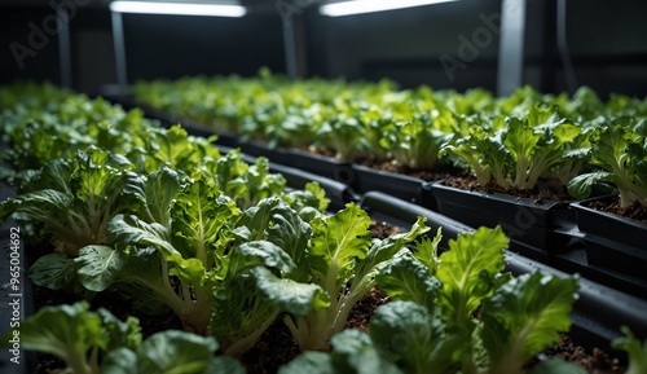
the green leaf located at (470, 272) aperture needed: 5.5 centimetres.
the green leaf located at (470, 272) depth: 73.9 centimetres.
